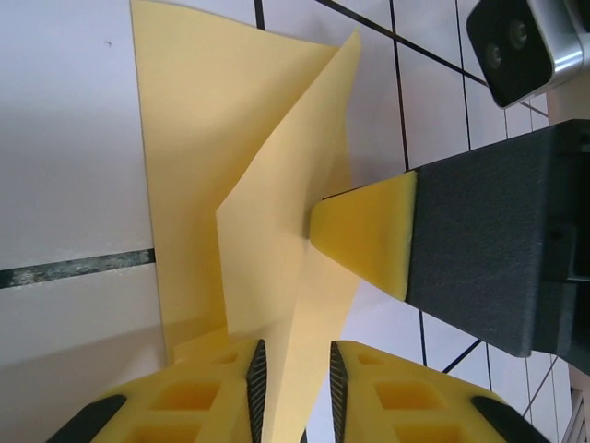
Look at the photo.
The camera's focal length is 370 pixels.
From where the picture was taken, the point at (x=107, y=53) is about 4 inches away.
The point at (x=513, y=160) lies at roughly 3 inches from the camera.
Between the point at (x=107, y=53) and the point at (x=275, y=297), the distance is 4 inches.
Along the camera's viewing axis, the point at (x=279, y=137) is 5 inches out.
